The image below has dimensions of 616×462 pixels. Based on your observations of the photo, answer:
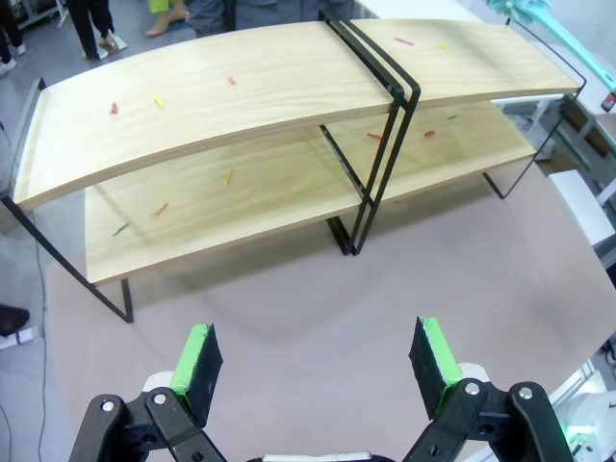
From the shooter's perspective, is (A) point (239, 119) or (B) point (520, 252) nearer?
(A) point (239, 119)

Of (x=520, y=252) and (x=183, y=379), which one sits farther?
(x=520, y=252)

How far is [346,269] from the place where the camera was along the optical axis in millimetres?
616

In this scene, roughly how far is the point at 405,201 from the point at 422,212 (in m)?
0.040

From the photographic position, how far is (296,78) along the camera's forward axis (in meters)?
0.346

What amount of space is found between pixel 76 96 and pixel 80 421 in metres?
0.503

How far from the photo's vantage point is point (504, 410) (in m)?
0.081

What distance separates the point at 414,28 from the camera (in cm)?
43.7

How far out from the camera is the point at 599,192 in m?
1.836

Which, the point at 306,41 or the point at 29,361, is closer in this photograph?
the point at 306,41

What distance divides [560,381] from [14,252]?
7.165ft

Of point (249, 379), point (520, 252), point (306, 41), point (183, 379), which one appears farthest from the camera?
point (520, 252)

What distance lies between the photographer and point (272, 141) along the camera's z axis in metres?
0.551

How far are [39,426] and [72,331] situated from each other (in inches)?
40.52

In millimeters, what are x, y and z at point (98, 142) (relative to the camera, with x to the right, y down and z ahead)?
(-204, -91, 291)

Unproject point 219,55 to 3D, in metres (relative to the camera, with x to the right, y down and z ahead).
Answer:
(-0.103, -0.213, 0.365)

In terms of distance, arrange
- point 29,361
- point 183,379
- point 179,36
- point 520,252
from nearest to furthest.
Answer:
point 183,379 → point 520,252 → point 29,361 → point 179,36

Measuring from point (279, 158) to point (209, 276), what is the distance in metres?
0.238

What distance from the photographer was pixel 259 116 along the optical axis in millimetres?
313

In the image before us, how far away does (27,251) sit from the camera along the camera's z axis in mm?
1358

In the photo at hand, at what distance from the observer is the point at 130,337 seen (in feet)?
1.727

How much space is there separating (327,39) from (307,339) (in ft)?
1.455

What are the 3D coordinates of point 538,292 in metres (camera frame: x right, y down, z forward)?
(0.482, 0.117, 0.614)
